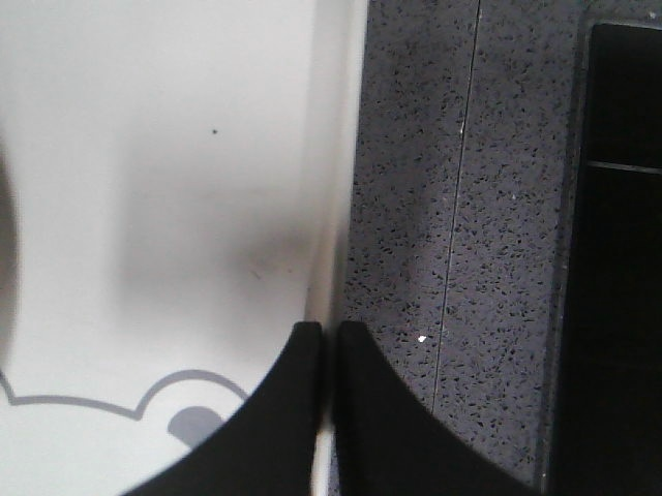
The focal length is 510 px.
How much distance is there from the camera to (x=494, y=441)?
0.266 m

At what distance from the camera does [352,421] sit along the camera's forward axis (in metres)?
0.082

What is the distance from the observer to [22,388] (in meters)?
0.141

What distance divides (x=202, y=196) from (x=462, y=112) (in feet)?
0.613

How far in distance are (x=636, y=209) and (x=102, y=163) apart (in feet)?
0.836

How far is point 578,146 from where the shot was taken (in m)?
0.278

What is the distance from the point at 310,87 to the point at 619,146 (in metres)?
0.205

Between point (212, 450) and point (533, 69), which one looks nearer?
point (212, 450)

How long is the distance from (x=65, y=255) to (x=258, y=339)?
0.057 meters

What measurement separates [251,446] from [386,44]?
257 millimetres

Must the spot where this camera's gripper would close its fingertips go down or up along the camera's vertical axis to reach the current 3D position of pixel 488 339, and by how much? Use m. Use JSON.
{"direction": "down", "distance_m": 0.027}

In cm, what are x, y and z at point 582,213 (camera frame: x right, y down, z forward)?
(13.1, -0.9, 27.0)

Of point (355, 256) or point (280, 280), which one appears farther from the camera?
point (355, 256)

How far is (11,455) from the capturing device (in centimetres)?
14.2

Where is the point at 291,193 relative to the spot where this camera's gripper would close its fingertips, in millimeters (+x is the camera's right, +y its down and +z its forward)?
(-11, -40, 17)

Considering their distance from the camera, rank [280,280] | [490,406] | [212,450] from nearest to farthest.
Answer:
[212,450], [280,280], [490,406]

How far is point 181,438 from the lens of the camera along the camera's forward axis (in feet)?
0.457

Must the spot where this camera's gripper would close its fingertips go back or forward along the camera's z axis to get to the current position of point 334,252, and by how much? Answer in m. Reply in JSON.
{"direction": "forward", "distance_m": 0.042}

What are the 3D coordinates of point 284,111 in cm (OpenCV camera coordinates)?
(-1.3, -3.2, 13.8)

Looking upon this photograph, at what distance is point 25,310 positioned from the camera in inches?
5.51

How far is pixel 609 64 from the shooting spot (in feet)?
0.908

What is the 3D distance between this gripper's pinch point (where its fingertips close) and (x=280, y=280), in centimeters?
2.8

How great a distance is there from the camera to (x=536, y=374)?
26.7 centimetres

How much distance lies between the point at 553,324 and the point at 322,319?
0.599 ft

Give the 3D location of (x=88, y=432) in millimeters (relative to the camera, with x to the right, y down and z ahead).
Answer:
(-66, 55, 141)

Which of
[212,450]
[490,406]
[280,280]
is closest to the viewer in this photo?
[212,450]

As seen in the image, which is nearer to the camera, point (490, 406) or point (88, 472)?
point (88, 472)
